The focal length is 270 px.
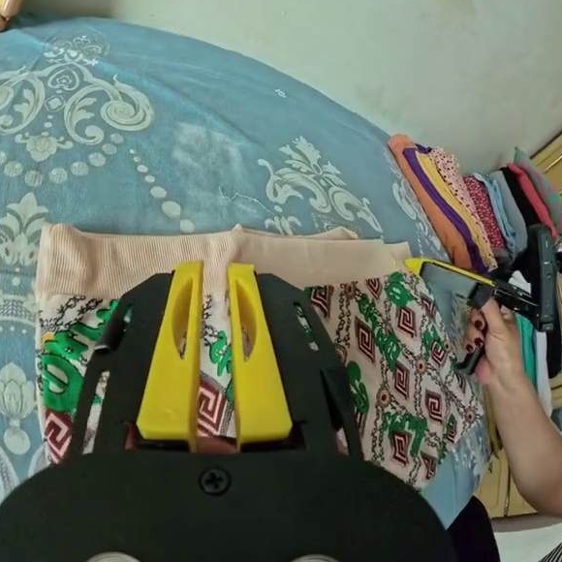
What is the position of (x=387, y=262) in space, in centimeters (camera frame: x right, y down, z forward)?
(22.7, -3.9, 56.8)

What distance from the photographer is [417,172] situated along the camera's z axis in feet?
2.954

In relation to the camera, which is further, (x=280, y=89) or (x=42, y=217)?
(x=280, y=89)

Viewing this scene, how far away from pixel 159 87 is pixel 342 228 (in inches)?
17.14

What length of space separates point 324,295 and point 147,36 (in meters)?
0.707

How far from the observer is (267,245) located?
374mm

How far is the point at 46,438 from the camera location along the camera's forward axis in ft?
0.480

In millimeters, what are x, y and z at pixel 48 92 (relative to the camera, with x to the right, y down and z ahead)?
(-341, -303, 254)

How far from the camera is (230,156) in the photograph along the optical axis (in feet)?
1.374

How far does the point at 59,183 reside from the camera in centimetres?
23.6

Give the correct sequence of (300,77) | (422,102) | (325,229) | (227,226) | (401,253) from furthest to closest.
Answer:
(422,102)
(300,77)
(401,253)
(325,229)
(227,226)

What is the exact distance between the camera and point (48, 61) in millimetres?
266

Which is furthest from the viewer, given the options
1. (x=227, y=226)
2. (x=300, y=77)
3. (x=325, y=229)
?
(x=300, y=77)

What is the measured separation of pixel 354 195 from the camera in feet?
2.022

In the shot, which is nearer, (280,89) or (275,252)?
(275,252)

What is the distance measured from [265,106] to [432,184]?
65.0cm

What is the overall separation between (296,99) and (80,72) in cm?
55.8

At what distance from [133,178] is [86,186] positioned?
6.2 cm

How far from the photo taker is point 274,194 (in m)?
0.445

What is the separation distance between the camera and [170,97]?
39.5 cm

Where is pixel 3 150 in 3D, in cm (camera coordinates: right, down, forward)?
(-33.5, -16.9, 19.4)

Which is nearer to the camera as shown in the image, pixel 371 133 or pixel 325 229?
pixel 325 229

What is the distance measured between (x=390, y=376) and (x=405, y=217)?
1.675 ft
